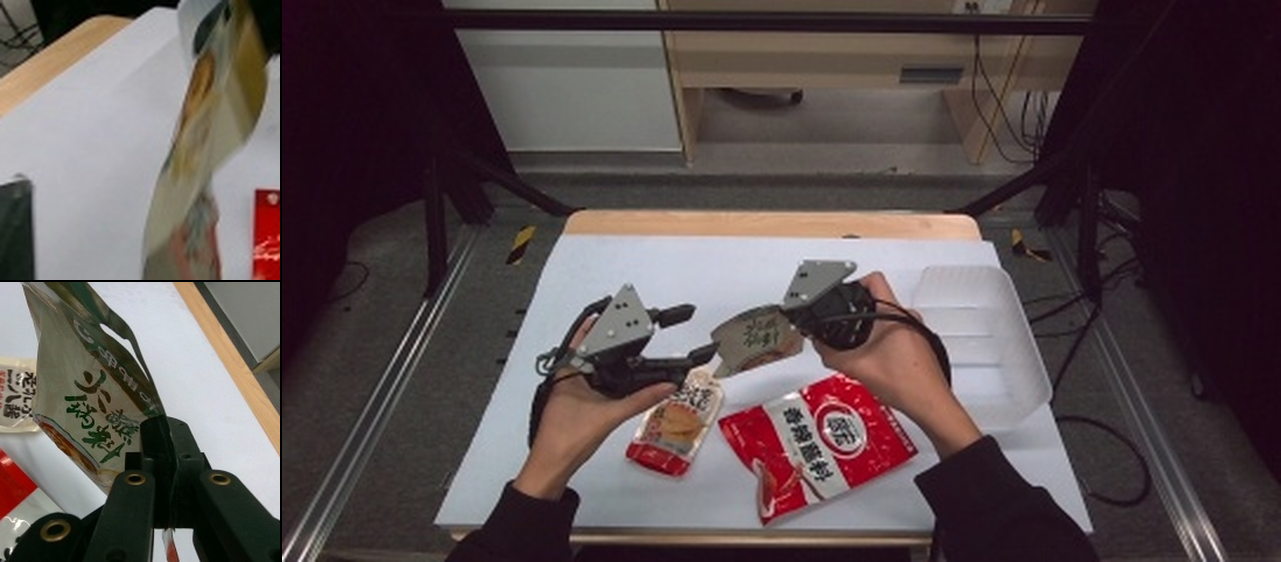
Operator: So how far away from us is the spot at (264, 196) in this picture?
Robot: 36.7 cm.
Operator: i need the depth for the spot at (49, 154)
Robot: 45.7 cm.
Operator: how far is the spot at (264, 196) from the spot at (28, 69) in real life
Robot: 36.5 cm.
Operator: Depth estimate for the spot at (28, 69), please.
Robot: 63.3 cm.
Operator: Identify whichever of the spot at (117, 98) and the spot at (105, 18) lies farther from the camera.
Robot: The spot at (105, 18).
